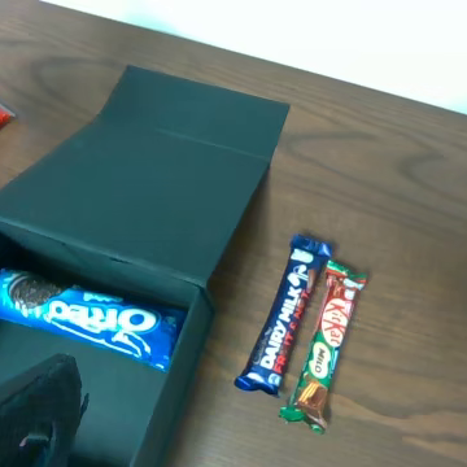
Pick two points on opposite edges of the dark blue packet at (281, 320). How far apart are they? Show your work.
True size ≈ 14.3 cm
Edges: (255, 390), (313, 238)
Size in pixels = sqrt((313 - 255)^2 + (390 - 238)^2) = 163 px
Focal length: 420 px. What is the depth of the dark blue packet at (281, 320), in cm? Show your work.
Depth = focal length * true size / size in pixels = 420 * 14.3 / 163 = 36.8 cm
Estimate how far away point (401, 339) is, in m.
0.380
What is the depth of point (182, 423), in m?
0.351
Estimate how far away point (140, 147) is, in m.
0.429
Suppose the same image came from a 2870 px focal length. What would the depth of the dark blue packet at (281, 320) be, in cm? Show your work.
Depth = focal length * true size / size in pixels = 2870 * 14.3 / 163 = 251.8 cm
